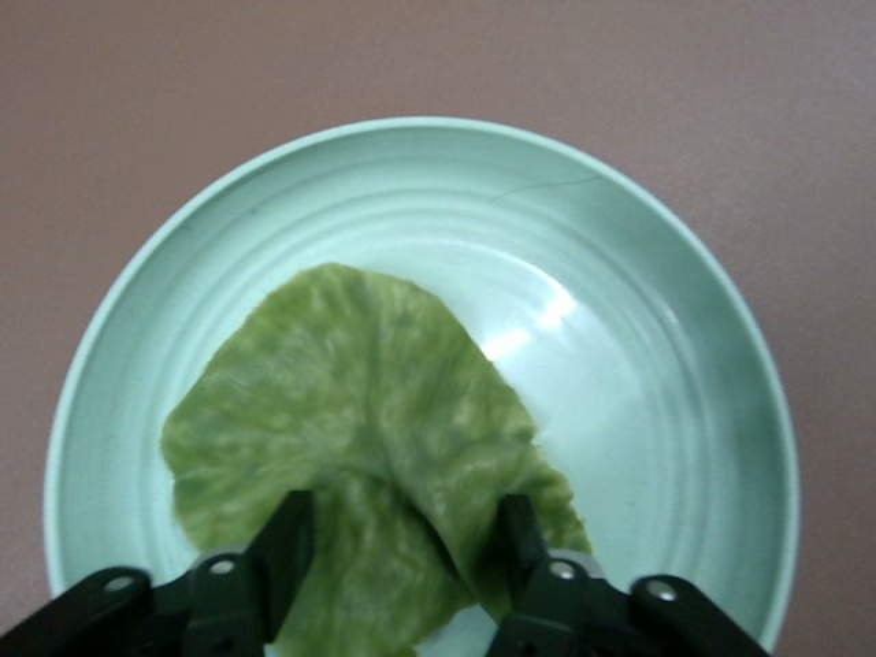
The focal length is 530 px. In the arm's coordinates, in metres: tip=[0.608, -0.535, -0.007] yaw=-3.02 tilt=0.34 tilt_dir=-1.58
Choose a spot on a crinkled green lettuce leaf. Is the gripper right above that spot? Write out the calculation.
Crinkled green lettuce leaf: pixel (353, 393)
Where the gripper would land: (408, 534)
Gap right in the image: about -0.015 m
Gap up in the image: about 0.042 m
Image right, in the arm's axes = (cos(yaw), sin(yaw)) = (cos(-3.02), sin(-3.02)) = (-0.993, -0.121)
Image up, in the arm's axes = (-sin(yaw), cos(yaw)) = (0.121, -0.993)
Move = gap right * image right + gap up * image up = -0.015 * (-0.993, -0.121) + 0.042 * (0.121, -0.993) = (0.020, -0.040) m
Target = tip + move = (0.608, -0.535) + (0.020, -0.040) = (0.628, -0.575) m
Length of the move = sqrt(0.020^2 + (-0.040)^2) = 0.045 m
Lined up (within 0.02 m)? 0.045 >= 0.02, so no
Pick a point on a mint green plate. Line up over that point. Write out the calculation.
Mint green plate: pixel (619, 329)
Where the gripper would land: (408, 534)
Gap right in the image: about 0.067 m
Gap up in the image: about 0.062 m
Image right, in the arm's axes = (cos(yaw), sin(yaw)) = (cos(-3.02), sin(-3.02)) = (-0.993, -0.121)
Image up, in the arm's axes = (-sin(yaw), cos(yaw)) = (0.121, -0.993)
Move = gap right * image right + gap up * image up = 0.067 * (-0.993, -0.121) + 0.062 * (0.121, -0.993) = (-0.059, -0.070) m
Target = tip + move = (0.608, -0.535) + (-0.059, -0.070) = (0.549, -0.605) m
Length of the move = sqrt((-0.059)^2 + (-0.070)^2) = 0.092 m
Lined up to begin with (within 0.02 m)? 0.092 >= 0.02, so no
